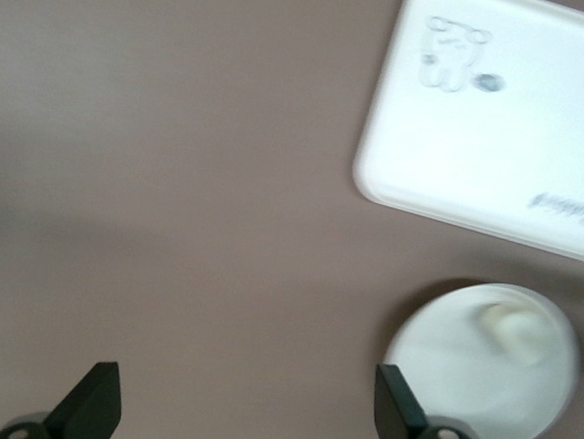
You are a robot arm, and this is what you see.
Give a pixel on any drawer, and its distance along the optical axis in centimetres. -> Not in frame.
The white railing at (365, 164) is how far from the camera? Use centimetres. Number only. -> No white railing in this image.
Give the pixel coordinates of a plate. -> (481, 366)
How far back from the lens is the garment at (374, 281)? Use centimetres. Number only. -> Can't see any garment.
how far apart pixel (256, 19) and pixel (338, 216)
Use centimetres. Number only. -> 20.5
Estimate the camera's range to pixel (177, 55). Use centimetres. Number only. -> 40.8
